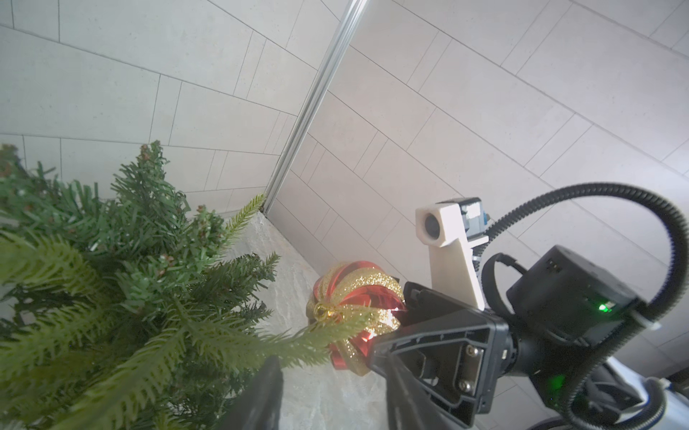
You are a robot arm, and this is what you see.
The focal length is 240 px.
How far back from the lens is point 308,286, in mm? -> Somewhere near 696 mm.
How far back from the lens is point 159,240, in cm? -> About 15 cm.
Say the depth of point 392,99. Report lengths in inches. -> Estimated at 26 in.
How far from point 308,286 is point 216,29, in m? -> 0.59 m
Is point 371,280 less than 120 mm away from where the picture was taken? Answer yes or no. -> No
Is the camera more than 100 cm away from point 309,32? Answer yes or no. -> No
